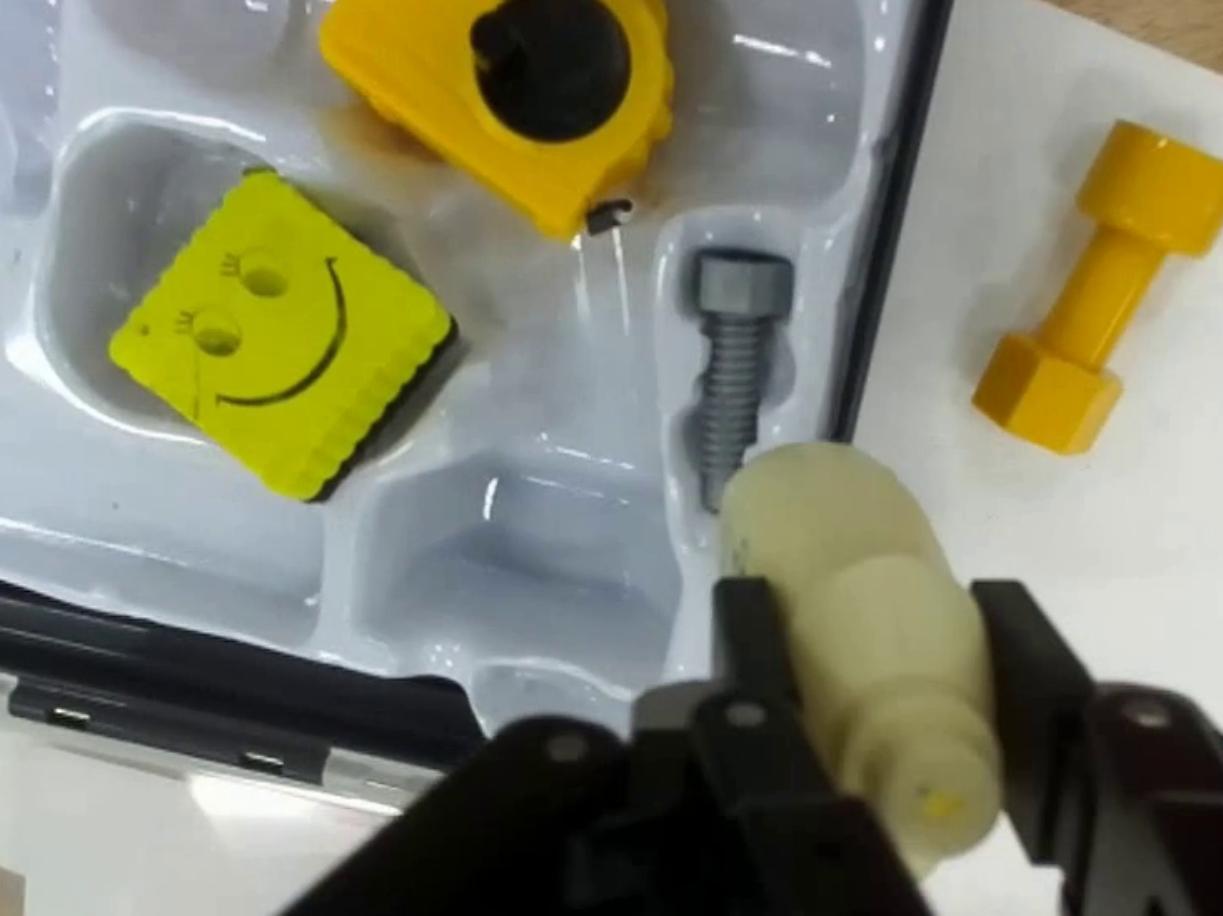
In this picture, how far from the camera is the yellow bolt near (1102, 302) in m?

Looks like 0.261 m.

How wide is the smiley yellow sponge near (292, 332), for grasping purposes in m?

About 0.052 m across.

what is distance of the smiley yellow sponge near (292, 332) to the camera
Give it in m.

0.242 m from the camera.

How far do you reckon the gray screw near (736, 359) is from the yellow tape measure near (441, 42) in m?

Looks like 0.083 m.

